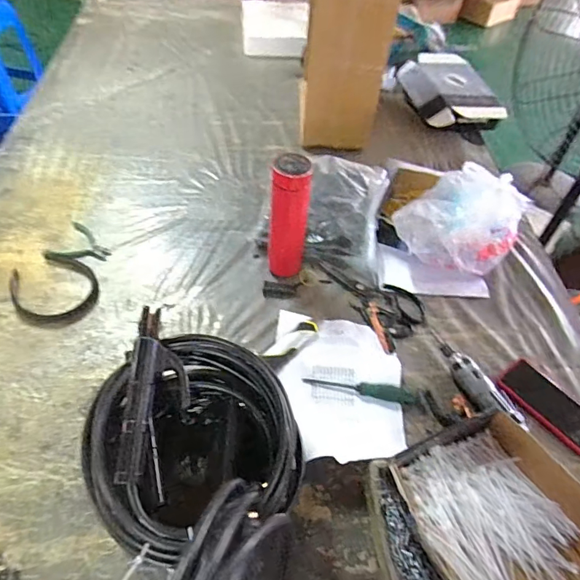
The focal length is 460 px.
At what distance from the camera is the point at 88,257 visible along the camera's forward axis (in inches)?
34.40

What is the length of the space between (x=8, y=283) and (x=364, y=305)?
2.126 feet

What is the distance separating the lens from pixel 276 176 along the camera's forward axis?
731 millimetres

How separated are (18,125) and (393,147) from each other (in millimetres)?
946

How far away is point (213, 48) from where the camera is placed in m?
1.508

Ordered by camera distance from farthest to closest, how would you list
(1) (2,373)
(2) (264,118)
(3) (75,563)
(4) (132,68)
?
(4) (132,68), (2) (264,118), (1) (2,373), (3) (75,563)

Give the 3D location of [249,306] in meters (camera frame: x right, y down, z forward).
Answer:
(-0.073, 0.031, 0.827)

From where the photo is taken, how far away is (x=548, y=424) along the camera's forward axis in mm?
728

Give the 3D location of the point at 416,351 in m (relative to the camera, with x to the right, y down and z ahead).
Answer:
(0.222, 0.108, 0.800)

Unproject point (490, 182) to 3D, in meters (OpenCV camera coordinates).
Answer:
(0.354, -0.189, 0.831)

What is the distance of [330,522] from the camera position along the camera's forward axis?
60.7cm

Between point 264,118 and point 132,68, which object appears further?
point 132,68

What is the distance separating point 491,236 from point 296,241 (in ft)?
1.159

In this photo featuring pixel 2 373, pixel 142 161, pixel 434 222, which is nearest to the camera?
pixel 2 373

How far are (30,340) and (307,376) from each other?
1.530ft

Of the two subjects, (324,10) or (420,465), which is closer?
(420,465)

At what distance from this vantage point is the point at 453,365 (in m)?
0.760

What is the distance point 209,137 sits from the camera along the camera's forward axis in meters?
1.176

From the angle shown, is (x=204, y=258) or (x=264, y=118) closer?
(x=204, y=258)

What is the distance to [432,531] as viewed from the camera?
1.763 ft

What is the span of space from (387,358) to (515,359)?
0.763 feet

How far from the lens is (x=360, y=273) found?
0.880m

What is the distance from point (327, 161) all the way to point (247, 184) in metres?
0.191
